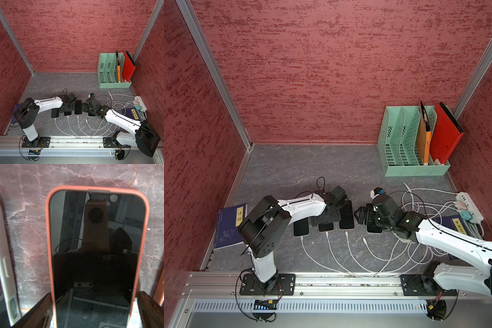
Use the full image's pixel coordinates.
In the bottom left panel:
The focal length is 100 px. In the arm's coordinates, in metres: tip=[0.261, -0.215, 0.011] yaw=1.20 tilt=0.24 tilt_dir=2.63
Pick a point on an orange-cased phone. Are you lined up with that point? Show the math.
Orange-cased phone: pixel (96, 246)
Spot straight below the gripper: (96, 296)
Offset right in the image ≈ 0.000 m
Offset up in the image ≈ 0.049 m
Image right, in the arm's axes = (cos(yaw), sin(yaw)) = (cos(1.20), sin(1.20)) = (0.362, 0.932)
Image up, in the arm's axes = (-sin(yaw), cos(yaw)) = (-0.932, 0.362)
Move = offset right · image right + offset up · image up = 0.000 · (0.362, 0.932) + 0.049 · (-0.932, 0.362) = (-0.046, 0.018) m
New position = tip + move = (0.261, -0.215) + (-0.046, 0.018) = (0.215, -0.197) m
Length of the move = √((-0.046)² + 0.018²) = 0.049 m
Lined up (within 0.02 m)? 0.049 ≥ 0.02, so no
